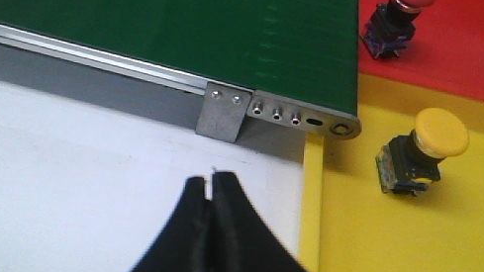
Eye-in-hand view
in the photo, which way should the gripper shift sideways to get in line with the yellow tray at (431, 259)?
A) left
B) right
B) right
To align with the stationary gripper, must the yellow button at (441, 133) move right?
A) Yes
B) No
B) No
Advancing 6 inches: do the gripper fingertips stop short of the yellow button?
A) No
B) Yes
B) Yes
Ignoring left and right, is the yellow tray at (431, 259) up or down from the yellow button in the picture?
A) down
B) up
A) down
